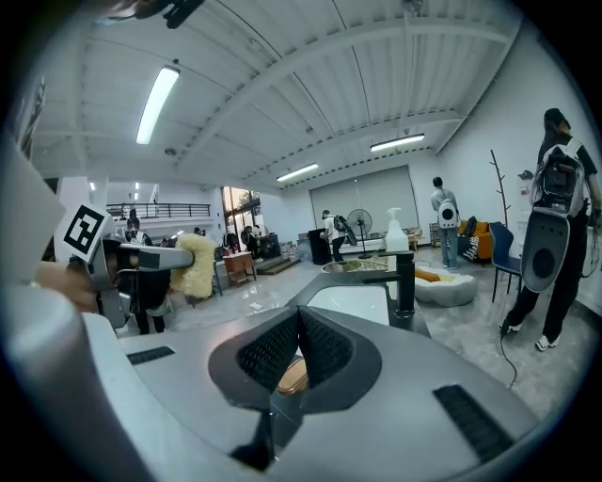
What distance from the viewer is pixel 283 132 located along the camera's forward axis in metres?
2.30

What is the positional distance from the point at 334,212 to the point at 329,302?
4528mm

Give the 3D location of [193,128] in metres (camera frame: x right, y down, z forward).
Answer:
(-1.698, -1.734, 1.593)

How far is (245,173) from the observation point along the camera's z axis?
11.963 feet

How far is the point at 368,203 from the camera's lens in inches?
169.06

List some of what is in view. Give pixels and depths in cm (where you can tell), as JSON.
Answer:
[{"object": "knob", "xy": [292, 377]}, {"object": "scrubber", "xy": [198, 265], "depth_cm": 18.8}]

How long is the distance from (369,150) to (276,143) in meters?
2.49

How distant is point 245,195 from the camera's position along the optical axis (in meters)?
5.13

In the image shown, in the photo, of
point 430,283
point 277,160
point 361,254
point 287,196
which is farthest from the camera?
point 287,196

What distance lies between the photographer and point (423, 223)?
3.42 m

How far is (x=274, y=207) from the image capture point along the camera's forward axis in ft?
18.25

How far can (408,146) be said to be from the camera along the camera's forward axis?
9.823 ft

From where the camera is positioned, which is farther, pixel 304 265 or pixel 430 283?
pixel 304 265

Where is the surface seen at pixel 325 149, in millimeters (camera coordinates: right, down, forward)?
(559, -1958, 2822)

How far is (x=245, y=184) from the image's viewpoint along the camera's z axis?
4.05 metres

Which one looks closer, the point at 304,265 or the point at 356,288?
the point at 356,288

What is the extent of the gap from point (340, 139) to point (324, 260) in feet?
10.26

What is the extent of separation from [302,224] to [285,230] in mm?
730
